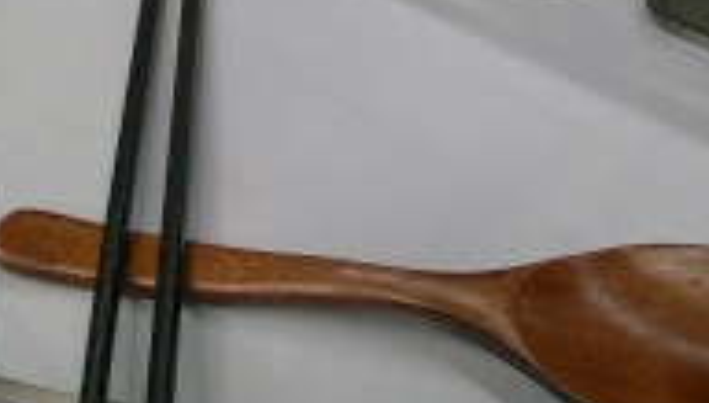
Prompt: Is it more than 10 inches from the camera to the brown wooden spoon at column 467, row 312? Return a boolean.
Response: false

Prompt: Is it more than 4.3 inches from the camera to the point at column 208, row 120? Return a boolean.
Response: true

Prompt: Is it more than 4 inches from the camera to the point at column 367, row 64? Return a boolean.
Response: true

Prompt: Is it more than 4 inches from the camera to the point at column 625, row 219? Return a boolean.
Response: true

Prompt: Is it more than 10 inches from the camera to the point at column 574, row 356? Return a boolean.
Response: false

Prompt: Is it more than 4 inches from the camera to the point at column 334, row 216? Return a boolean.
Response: true

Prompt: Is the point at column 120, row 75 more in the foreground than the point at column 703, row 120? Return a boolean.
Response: false

